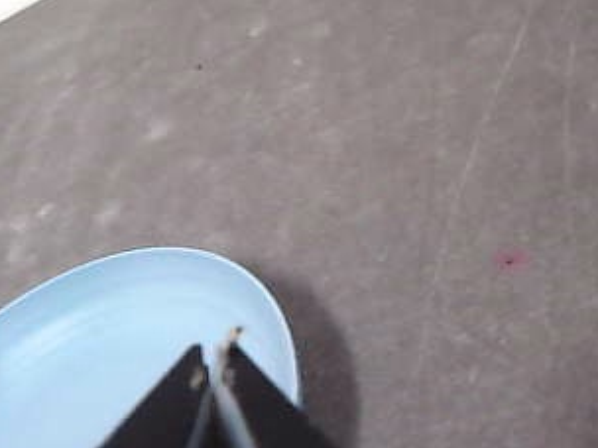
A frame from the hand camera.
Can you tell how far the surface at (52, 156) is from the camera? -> That's 51.6 centimetres.
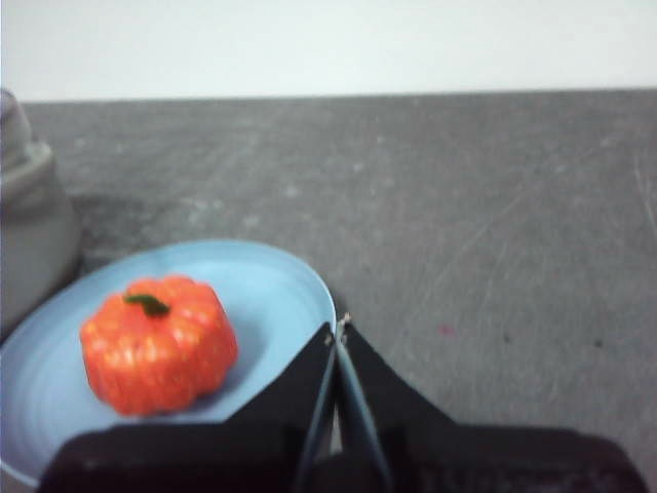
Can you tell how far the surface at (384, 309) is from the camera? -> That's 32.0 centimetres.
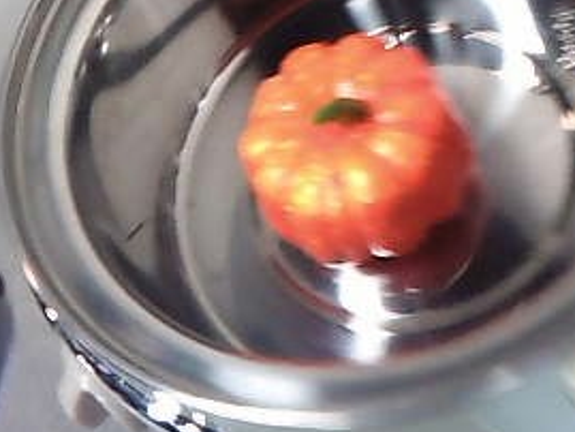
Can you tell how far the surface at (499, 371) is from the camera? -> That's 23.5 centimetres.
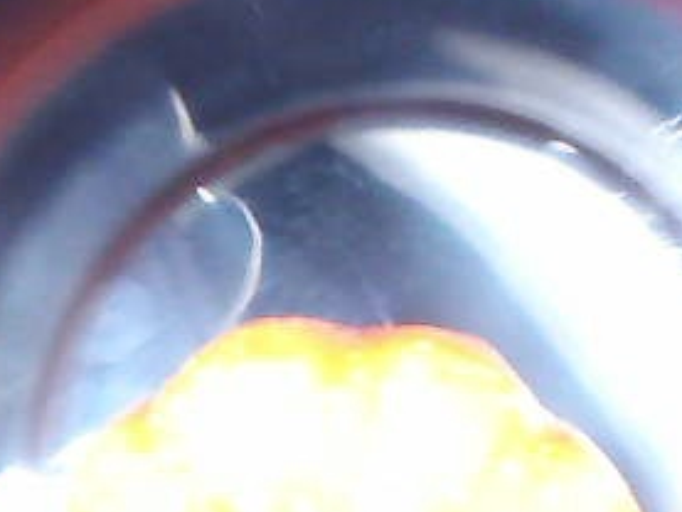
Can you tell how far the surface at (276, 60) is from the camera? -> That's 19.1 centimetres.
